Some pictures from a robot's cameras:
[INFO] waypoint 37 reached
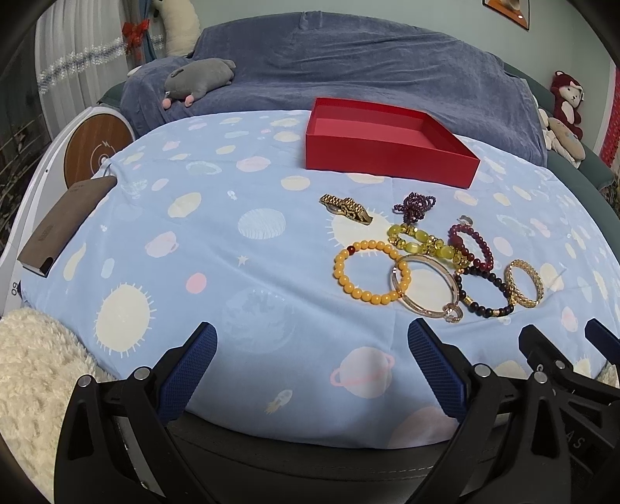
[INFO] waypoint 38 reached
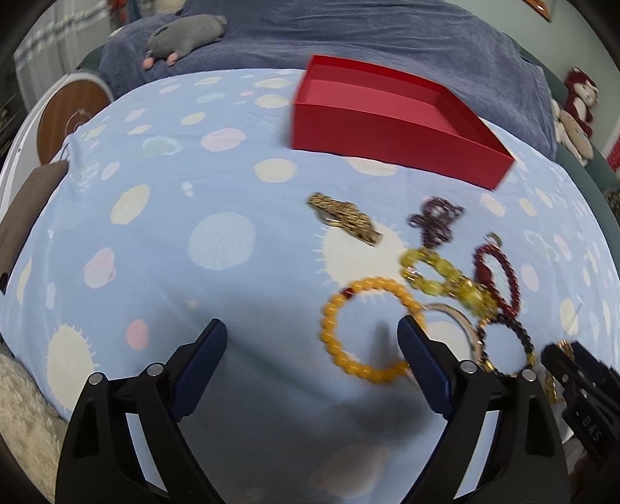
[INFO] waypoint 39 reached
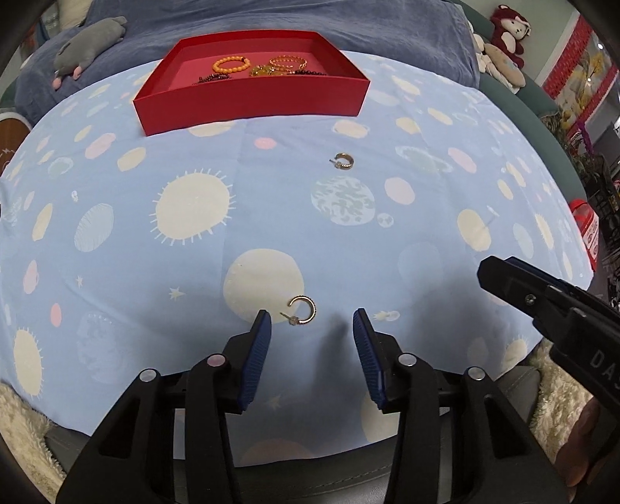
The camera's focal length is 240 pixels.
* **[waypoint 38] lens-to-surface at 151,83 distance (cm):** 37.1
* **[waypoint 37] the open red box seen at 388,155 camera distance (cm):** 26.8
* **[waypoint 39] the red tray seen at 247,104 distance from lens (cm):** 19.8
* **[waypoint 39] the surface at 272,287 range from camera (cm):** 14.6
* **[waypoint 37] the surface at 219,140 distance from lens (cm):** 38.0
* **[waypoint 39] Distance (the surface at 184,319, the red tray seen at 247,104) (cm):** 20.0
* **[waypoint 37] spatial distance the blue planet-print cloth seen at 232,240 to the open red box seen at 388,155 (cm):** 20.8
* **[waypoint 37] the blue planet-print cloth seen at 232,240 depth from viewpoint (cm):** 21.0
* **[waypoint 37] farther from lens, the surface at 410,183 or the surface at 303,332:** surface at 410,183
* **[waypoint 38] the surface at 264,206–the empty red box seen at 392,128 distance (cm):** 12.7
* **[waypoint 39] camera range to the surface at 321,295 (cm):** 14.8
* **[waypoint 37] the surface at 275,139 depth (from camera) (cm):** 37.3
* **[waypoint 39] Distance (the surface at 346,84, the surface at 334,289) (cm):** 20.0
